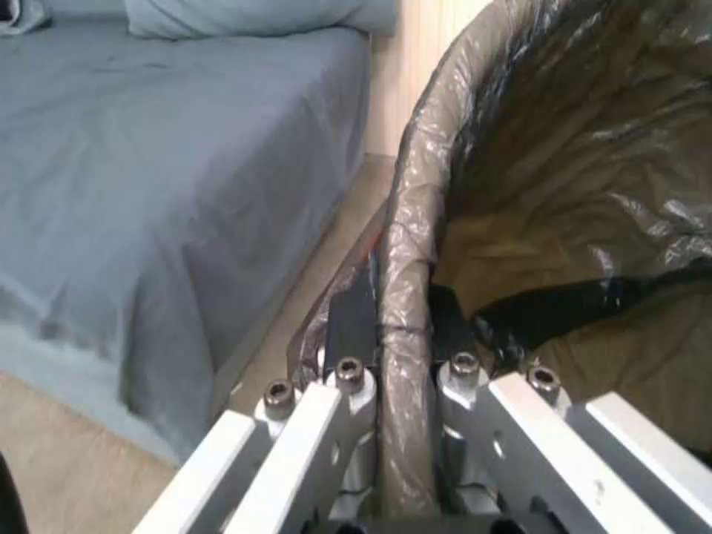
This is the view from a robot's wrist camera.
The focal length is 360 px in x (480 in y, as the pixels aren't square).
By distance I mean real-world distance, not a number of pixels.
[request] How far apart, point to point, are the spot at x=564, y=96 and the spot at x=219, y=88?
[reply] 56.3 cm.
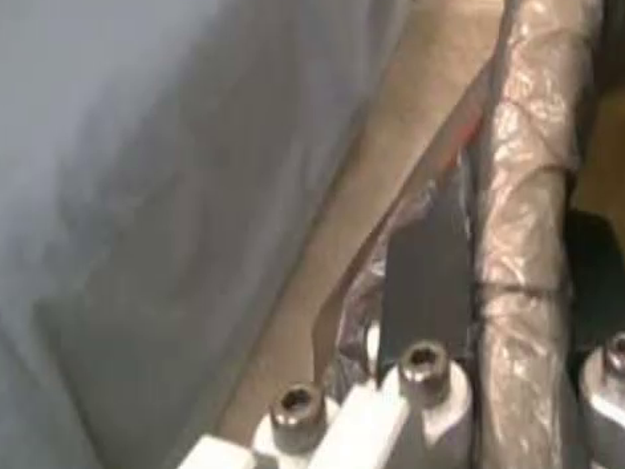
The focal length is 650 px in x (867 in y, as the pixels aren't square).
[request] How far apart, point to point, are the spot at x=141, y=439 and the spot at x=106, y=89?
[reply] 17.7 cm.
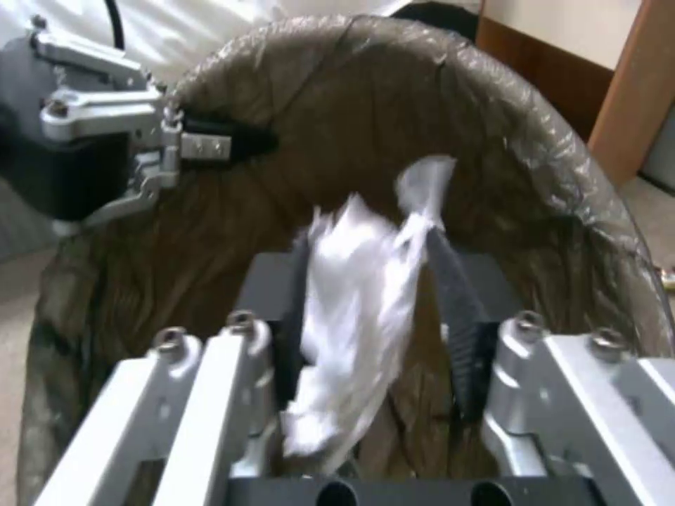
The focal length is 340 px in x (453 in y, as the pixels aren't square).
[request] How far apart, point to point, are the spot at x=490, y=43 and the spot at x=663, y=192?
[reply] 52.1 cm.
